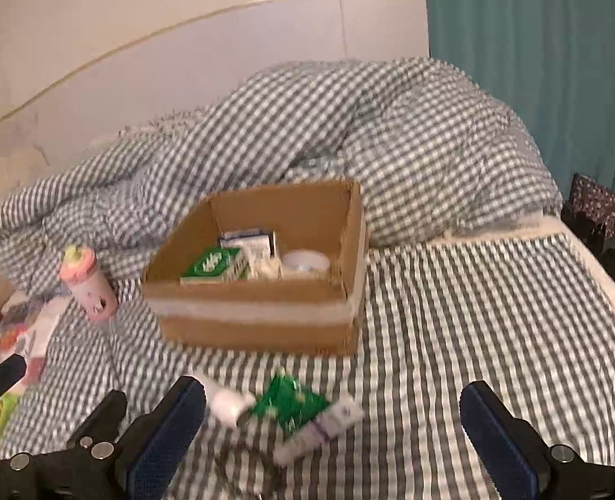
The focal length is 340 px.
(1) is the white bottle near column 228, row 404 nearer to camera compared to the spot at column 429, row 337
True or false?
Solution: True
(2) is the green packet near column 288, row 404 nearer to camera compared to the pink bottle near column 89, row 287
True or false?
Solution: True
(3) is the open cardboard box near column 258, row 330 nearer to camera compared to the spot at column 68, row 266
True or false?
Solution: True
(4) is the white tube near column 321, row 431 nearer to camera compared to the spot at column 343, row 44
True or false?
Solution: True
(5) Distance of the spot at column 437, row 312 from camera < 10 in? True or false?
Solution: False
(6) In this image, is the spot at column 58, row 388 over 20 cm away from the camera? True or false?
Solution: True
